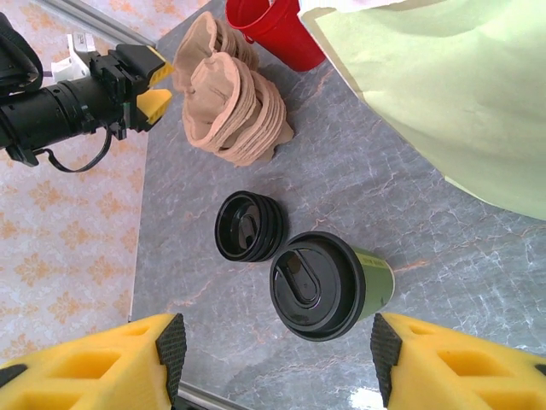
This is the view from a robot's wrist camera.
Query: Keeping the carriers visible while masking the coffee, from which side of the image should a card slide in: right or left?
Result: right
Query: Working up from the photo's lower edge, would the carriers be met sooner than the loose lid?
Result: no
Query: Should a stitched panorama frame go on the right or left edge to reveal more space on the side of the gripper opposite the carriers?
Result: right
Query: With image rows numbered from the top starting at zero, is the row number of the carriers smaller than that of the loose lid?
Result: yes
